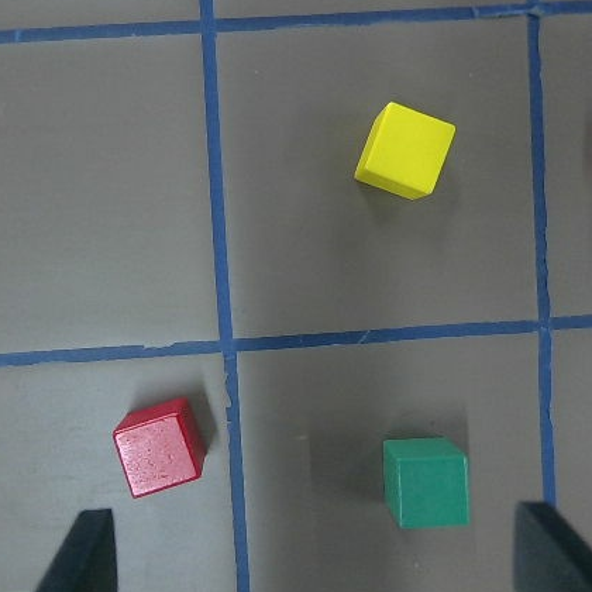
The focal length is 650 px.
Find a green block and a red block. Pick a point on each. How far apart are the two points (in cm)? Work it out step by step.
Green block: pixel (424, 481), depth ≈ 45.0 cm
Red block: pixel (158, 447), depth ≈ 44.2 cm
Gap in the image plane ≈ 18.4 cm
Depth gap = 45.0 - 44.2 = 0.8 cm
Distance = sqrt(gap in the image plane^2 + depth gap^2) = sqrt(18.4^2 + 0.8^2) = 18.4 cm
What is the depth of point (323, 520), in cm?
50.0
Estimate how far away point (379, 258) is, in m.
0.49
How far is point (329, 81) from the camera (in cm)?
48.8
